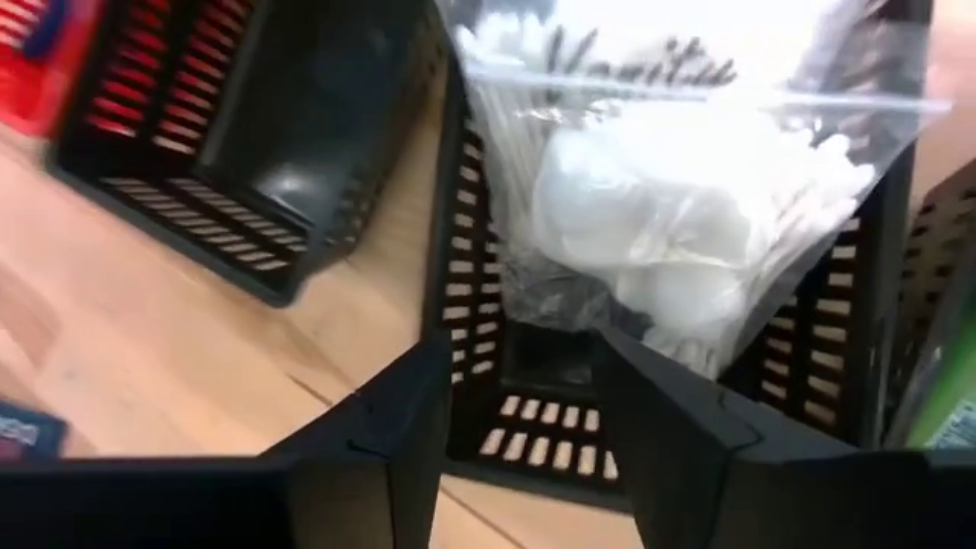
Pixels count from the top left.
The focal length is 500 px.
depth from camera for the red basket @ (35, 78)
23 cm
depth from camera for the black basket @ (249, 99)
22 cm
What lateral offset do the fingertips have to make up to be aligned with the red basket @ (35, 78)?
left by 22 cm
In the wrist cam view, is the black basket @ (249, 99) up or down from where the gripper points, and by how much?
up by 5 cm
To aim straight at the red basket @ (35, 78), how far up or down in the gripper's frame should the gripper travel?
up by 6 cm
